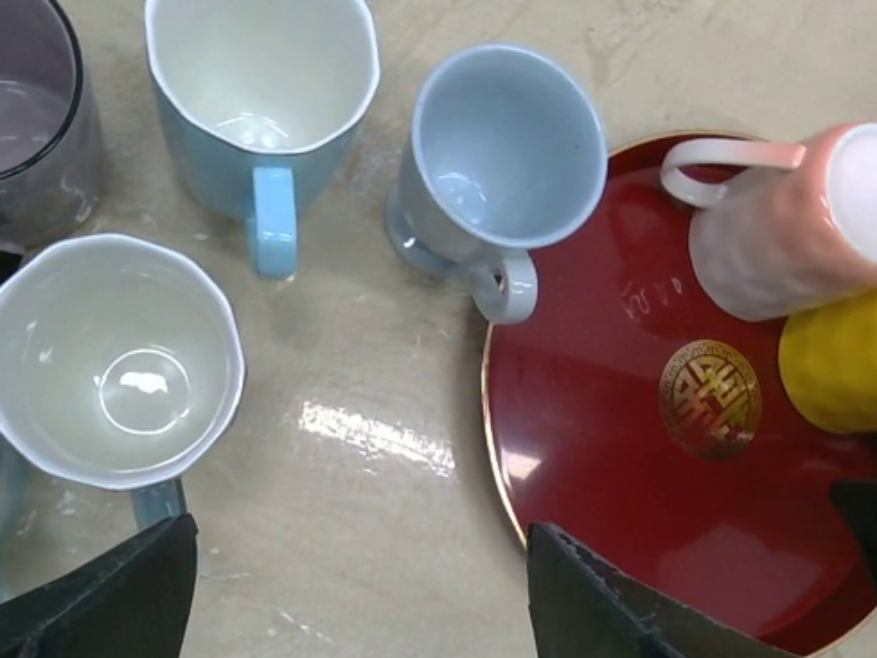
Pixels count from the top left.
[request] With scissors working up from the picture's bottom, which of the yellow mug seen at (867, 362) or the pink mug seen at (831, 214) do they reach first?
[1] the yellow mug
[2] the pink mug
[reply] 1
[request] Suppose the yellow mug seen at (867, 362) gets nudged to the right in the picture; would it end up more centred?
[1] no
[2] yes
[reply] 1
[request] After turning the picture upside down, would the pink mug seen at (831, 214) end up nearer the bottom edge than the yellow mug seen at (867, 362)?
[1] yes
[2] no
[reply] 1
[request] Of right or left, which half of the picture contains the yellow mug seen at (867, 362)?
[1] right
[2] left
[reply] 1
